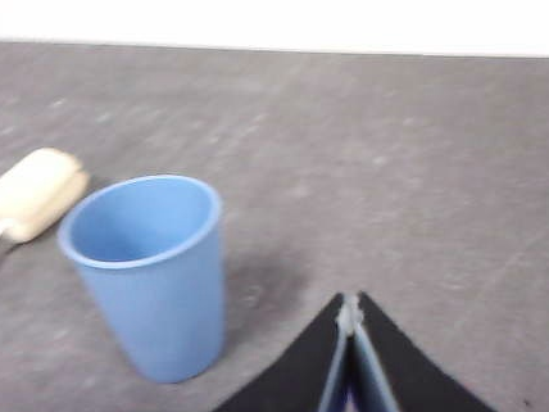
- the cup size along longest axis: 11.9cm
